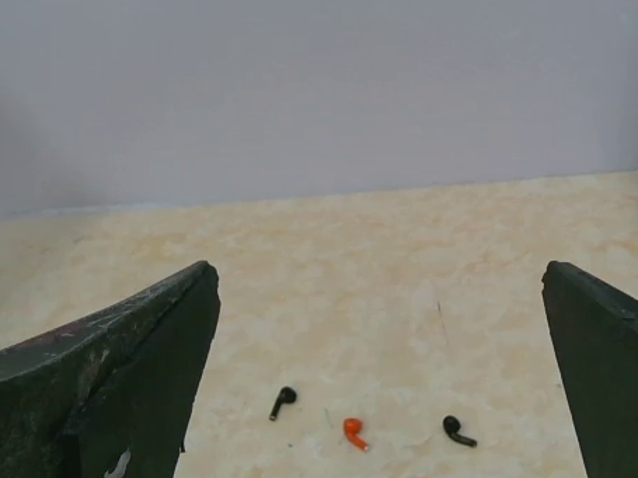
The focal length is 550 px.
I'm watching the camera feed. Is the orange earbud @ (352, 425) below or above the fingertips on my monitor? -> below
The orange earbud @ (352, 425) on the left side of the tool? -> yep
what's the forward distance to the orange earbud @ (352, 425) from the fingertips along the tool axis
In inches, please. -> 2.8 inches
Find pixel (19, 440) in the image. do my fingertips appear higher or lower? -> higher
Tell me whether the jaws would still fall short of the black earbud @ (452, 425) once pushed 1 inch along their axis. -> yep
